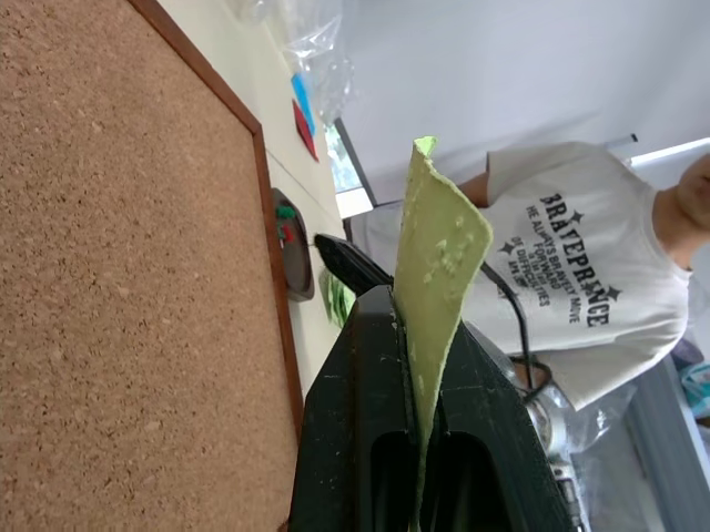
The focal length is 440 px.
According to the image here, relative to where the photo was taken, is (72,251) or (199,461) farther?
(199,461)

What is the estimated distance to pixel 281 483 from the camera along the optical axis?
25.4 cm

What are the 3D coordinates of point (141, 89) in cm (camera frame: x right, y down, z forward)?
(-9.5, -8.0, 19.6)

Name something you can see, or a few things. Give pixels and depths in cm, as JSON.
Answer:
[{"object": "white T-shirt", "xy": [559, 273], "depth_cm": 83.4}, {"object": "green note", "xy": [438, 254], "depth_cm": 6.6}]

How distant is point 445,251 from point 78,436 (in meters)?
0.126

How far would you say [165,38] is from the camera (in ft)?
0.744

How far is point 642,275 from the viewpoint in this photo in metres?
0.818

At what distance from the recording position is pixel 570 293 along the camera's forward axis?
2.729 ft

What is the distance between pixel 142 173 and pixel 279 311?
148 millimetres

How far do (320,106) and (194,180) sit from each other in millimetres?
417

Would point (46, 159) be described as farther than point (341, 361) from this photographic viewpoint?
Yes

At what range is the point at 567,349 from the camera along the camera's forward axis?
2.849 feet

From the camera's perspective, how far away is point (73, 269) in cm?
13.9

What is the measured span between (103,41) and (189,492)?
0.185 meters

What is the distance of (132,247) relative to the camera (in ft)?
0.551

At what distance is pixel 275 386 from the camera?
27.7cm

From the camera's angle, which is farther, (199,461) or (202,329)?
(202,329)

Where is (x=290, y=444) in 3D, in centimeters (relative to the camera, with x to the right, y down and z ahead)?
(-4.0, 11.5, 28.0)
